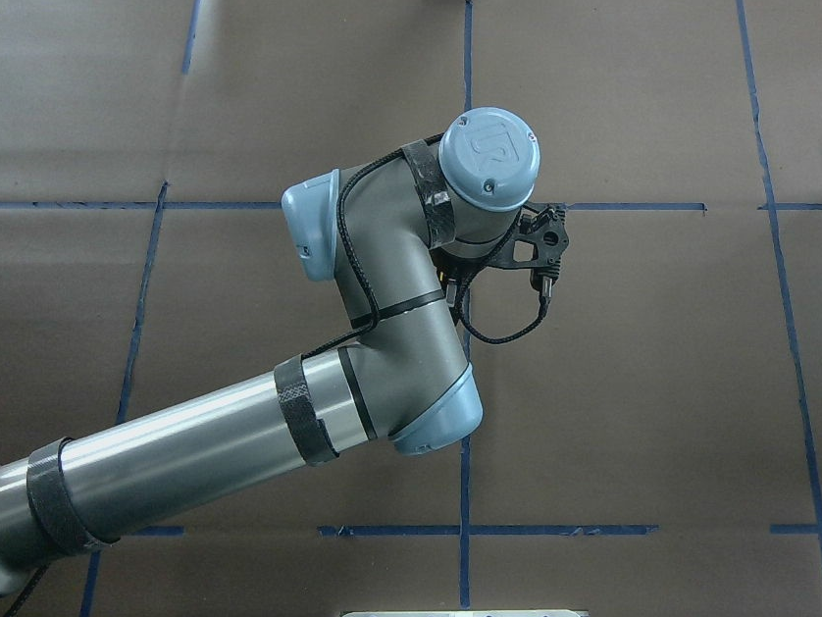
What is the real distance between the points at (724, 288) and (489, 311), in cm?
29.6
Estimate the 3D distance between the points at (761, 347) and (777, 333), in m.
0.03
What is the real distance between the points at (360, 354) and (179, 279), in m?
0.46
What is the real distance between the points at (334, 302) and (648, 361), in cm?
39.2
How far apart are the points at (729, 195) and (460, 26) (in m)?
0.45
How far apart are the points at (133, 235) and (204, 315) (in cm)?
15.2
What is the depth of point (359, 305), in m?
0.50
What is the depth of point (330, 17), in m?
1.01
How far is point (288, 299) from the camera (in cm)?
85.3
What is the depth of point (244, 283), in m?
0.86
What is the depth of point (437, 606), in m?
0.73
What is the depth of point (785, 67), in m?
0.98
